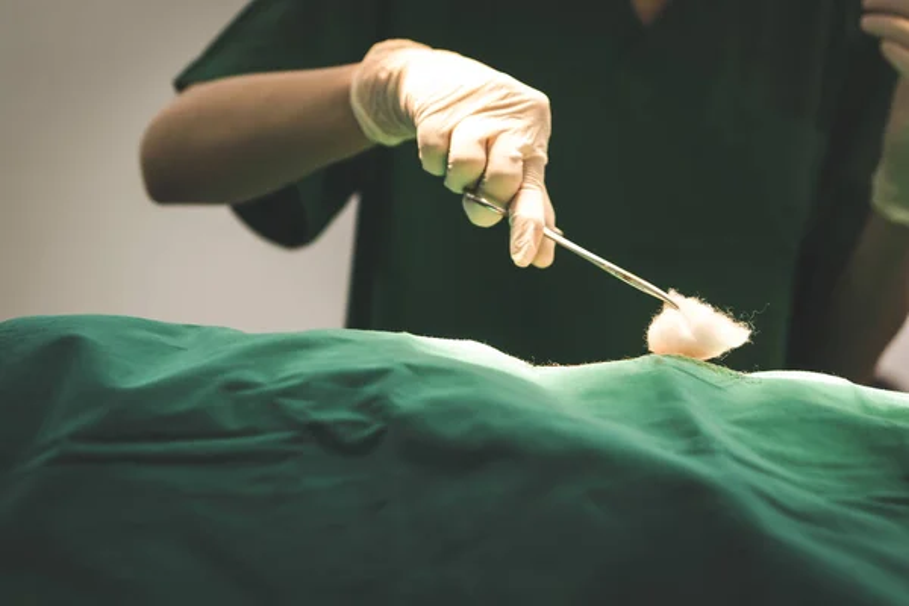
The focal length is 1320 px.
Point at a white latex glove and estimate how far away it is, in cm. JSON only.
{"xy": [465, 134], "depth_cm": 97.3}
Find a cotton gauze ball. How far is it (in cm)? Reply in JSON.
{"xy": [694, 331], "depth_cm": 86.2}
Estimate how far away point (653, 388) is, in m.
0.77
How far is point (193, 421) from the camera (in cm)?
70.8
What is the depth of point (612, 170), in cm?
116.5
